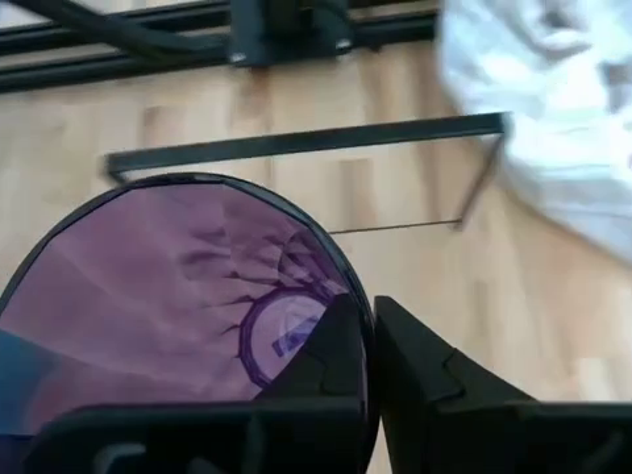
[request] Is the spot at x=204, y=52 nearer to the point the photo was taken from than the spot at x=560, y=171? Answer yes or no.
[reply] no
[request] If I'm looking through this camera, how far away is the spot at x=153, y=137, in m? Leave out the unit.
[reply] 0.439
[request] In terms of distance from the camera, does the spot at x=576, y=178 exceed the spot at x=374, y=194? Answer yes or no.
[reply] no
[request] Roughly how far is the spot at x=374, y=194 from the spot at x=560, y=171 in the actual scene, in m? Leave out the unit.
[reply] 0.152
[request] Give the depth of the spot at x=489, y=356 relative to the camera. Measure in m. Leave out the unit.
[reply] 0.326
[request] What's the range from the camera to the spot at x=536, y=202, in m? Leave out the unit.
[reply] 0.347
